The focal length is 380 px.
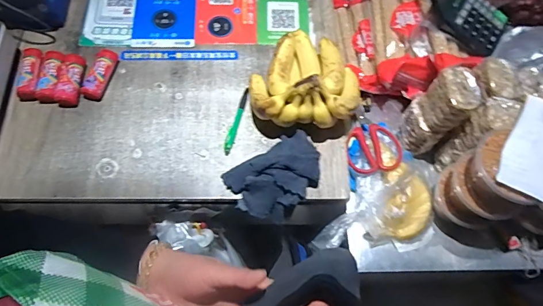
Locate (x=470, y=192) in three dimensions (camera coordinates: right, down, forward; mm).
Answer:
(312, 62, 601)

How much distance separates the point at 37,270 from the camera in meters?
0.272

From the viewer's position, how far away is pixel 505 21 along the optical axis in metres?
0.691

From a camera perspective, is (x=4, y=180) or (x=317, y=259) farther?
(x=4, y=180)

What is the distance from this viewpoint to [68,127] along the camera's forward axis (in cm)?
66.5

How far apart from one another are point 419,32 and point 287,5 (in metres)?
0.274

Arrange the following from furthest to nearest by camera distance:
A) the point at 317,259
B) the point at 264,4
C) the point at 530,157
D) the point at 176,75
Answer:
the point at 264,4
the point at 176,75
the point at 530,157
the point at 317,259

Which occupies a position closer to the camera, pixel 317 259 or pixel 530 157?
pixel 317 259

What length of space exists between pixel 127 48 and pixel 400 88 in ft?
1.742

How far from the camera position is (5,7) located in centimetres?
69.5

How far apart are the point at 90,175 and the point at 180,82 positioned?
22.8 cm

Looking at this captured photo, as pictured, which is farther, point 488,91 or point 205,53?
point 205,53

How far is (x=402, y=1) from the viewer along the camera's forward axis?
0.771 m

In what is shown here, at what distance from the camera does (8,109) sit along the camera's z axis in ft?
2.187

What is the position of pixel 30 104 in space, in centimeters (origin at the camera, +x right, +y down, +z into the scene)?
(-42.7, -8.5, 67.9)

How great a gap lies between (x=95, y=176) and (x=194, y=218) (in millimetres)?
187

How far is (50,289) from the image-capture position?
26.0cm

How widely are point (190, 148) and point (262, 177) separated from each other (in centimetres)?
14.7

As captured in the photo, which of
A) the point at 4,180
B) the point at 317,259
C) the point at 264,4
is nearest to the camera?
the point at 317,259

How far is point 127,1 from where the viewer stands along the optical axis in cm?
78.8

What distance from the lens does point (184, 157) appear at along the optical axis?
65.5 cm

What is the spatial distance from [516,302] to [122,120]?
1.379 metres

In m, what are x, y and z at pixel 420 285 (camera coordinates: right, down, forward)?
(0.542, 0.480, 1.392)
